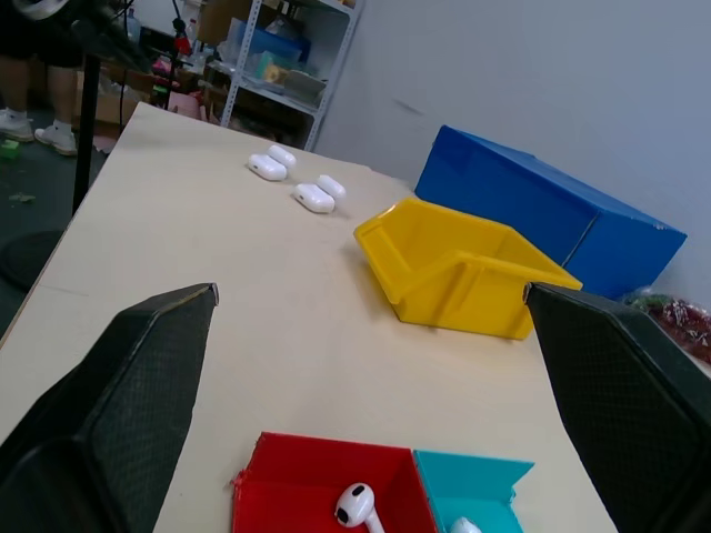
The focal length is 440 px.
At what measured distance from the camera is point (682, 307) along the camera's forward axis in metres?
0.602

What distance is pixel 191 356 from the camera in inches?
3.31

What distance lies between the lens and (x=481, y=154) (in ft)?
2.281

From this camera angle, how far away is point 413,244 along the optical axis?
469 mm

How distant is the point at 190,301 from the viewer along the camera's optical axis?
0.272 feet

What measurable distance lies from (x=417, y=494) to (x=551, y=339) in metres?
0.137

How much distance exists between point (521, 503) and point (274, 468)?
0.146m

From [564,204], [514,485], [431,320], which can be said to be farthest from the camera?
[564,204]

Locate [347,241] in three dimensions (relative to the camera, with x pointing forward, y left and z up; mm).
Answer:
(502, 5, 28)

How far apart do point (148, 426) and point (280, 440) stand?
135 mm

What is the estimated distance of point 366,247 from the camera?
0.426 metres

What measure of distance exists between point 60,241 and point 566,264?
1.753 ft

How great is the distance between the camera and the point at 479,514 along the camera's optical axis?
0.749 ft

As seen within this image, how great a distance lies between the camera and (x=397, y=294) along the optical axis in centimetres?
35.8

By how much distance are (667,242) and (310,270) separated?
1.832ft

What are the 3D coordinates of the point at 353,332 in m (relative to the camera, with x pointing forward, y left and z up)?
(0.341, -0.002, -0.052)

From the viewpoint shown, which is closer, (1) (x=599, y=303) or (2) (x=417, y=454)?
(1) (x=599, y=303)

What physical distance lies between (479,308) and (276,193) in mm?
300

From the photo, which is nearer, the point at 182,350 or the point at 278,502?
the point at 182,350

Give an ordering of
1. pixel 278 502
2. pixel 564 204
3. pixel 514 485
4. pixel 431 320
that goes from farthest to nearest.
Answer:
pixel 564 204 → pixel 431 320 → pixel 514 485 → pixel 278 502

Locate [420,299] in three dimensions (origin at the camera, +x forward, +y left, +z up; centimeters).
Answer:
(36.6, -5.8, -2.8)

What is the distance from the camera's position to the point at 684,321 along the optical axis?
23.45 inches

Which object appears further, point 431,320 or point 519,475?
point 431,320
